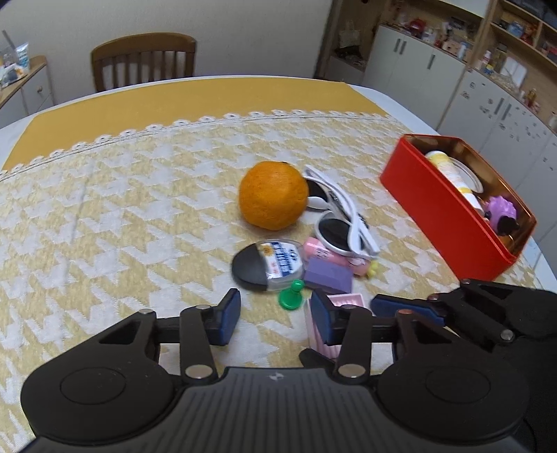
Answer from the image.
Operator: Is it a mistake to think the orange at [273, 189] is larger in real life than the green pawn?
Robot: no
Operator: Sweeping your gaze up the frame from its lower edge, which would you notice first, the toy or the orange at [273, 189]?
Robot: the toy
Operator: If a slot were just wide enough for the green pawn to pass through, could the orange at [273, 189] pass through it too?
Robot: no
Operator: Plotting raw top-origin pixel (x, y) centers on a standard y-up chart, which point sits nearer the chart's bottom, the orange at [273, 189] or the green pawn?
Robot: the orange
